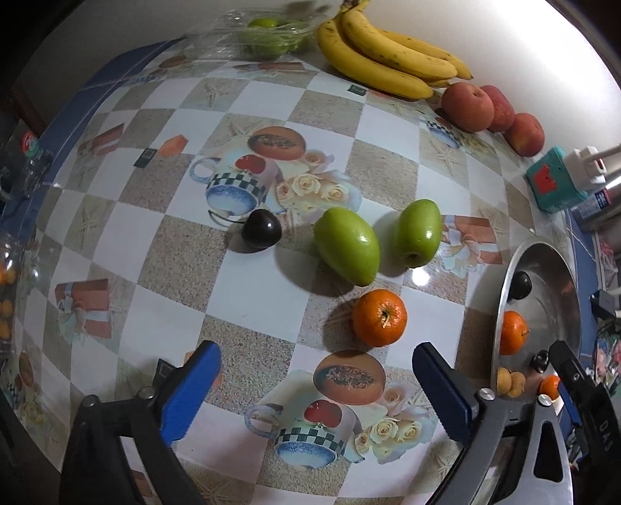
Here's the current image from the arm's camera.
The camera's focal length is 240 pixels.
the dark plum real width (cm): 3
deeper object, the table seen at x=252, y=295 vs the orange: table
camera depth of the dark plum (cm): 15
